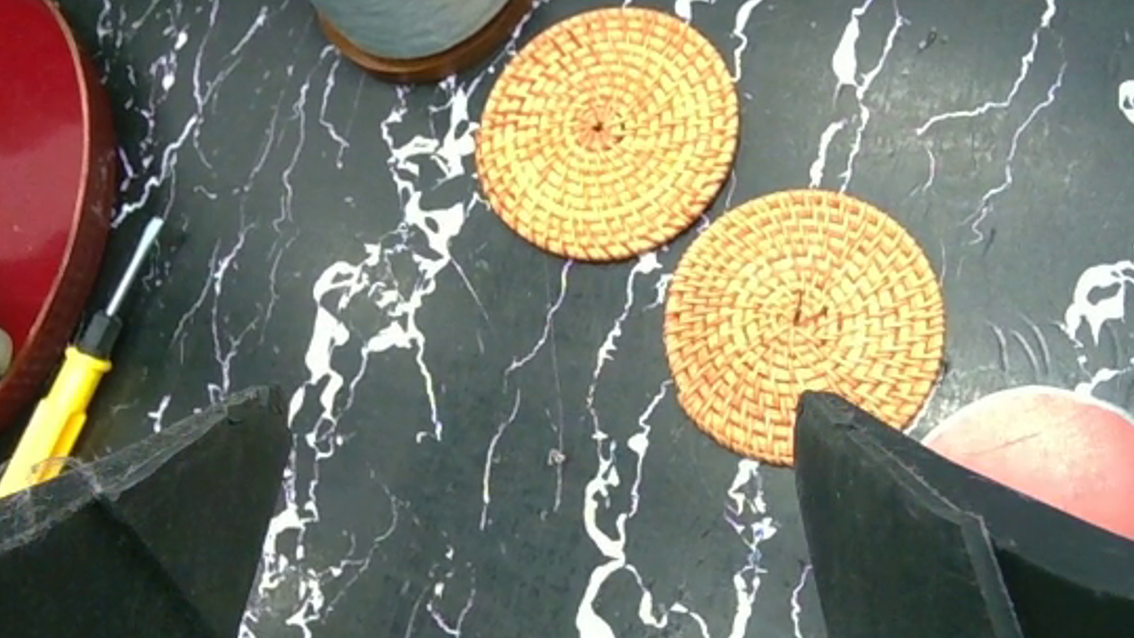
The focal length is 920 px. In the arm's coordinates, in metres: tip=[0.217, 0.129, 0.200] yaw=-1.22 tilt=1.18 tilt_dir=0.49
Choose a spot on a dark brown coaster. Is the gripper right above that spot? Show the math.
Dark brown coaster: pixel (444, 66)
Spot straight below the gripper: (718, 495)
Offset right in the picture ≈ -0.105 m
Offset up in the picture ≈ 0.181 m
Picture right, in the arm's axes = (cos(yaw), sin(yaw)) = (cos(-1.22), sin(-1.22)) = (0.344, -0.939)
Picture up, in the arm's axes = (-sin(yaw), cos(yaw)) = (0.939, 0.344)
Move = offset right · picture right + offset up · picture up = -0.105 · (0.344, -0.939) + 0.181 · (0.939, 0.344) = (0.134, 0.161) m
New position = tip + move = (0.217, 0.129) + (0.134, 0.161) = (0.351, 0.290) m
Length of the move = √(0.134² + 0.161²) = 0.209 m
Lined up (within 0.02 m)? 0.209 ≥ 0.02, so no
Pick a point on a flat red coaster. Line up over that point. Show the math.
Flat red coaster: pixel (1065, 462)
Spot straight below the gripper: (718, 495)
Offset right in the picture ≈ 0.112 m
Offset up in the picture ≈ 0.007 m
Picture right, in the arm's axes = (cos(yaw), sin(yaw)) = (cos(-1.22), sin(-1.22)) = (0.344, -0.939)
Picture up, in the arm's axes = (-sin(yaw), cos(yaw)) = (0.939, 0.344)
Move = offset right · picture right + offset up · picture up = 0.112 · (0.344, -0.939) + 0.007 · (0.939, 0.344) = (0.045, -0.103) m
New position = tip + move = (0.217, 0.129) + (0.045, -0.103) = (0.262, 0.026) m
Length of the move = √(0.045² + (-0.103)²) = 0.112 m
Lined up before moving (within 0.02 m)? 0.112 ≥ 0.02, so no
